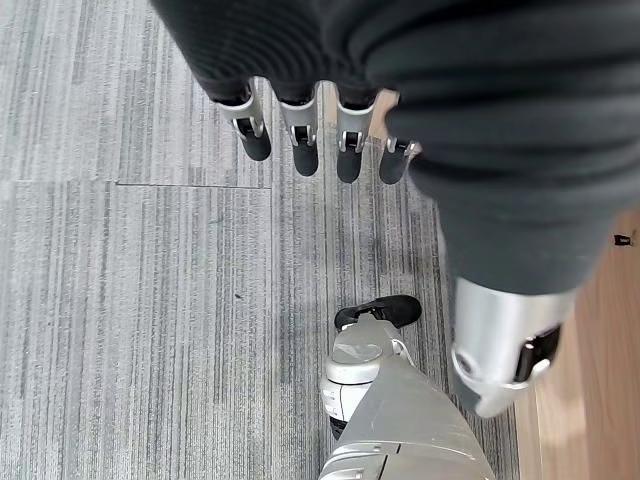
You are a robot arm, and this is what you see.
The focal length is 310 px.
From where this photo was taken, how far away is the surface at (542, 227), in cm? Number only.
6.0
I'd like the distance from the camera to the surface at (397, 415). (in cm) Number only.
21.1
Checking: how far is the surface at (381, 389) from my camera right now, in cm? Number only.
25.6
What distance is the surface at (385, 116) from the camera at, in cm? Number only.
7.3
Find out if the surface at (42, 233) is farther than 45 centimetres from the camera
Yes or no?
yes
